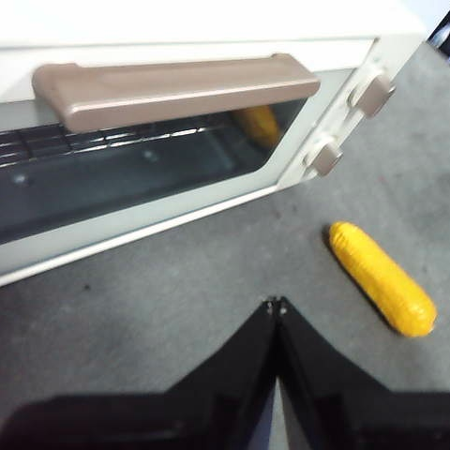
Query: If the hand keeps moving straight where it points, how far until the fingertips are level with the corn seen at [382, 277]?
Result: 253 millimeters
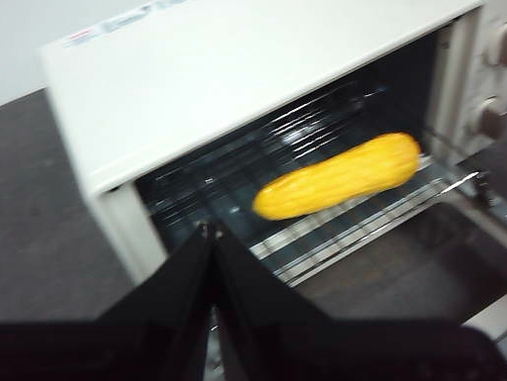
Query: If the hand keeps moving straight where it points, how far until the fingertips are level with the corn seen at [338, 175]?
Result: 206 millimeters
